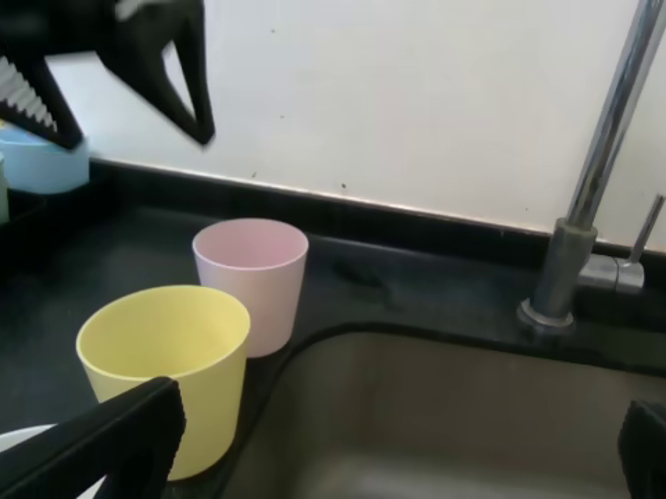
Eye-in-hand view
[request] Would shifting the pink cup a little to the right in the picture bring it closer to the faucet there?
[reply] yes
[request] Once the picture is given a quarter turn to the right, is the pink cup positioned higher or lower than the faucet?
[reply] higher
